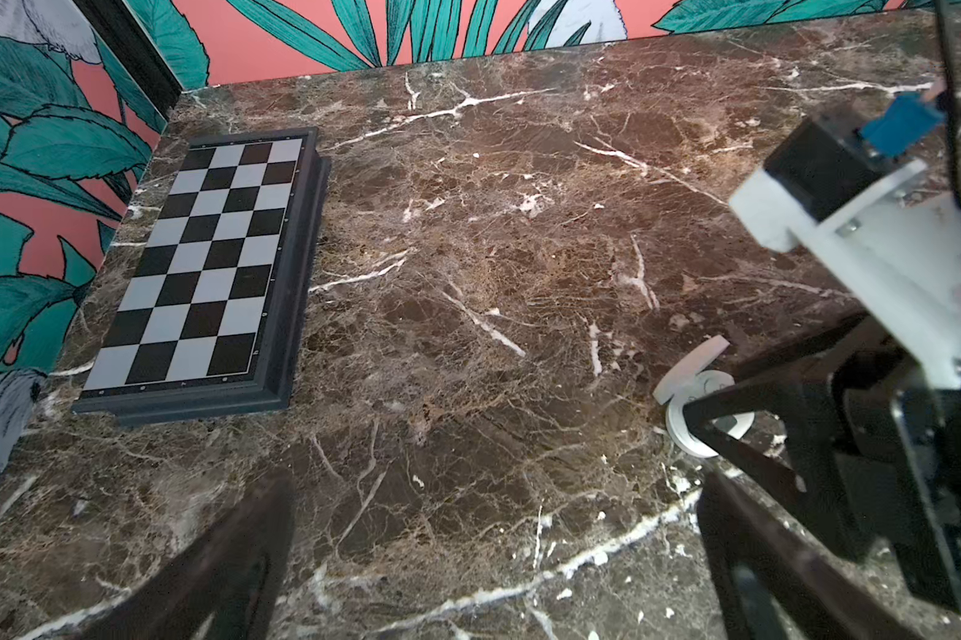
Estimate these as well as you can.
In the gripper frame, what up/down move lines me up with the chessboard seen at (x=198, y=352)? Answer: Down 0.096 metres.
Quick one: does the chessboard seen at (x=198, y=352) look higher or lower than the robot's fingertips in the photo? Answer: Higher.
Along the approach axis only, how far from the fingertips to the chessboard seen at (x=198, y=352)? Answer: Approx. 0.171 metres.
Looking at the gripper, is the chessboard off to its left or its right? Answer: Left.
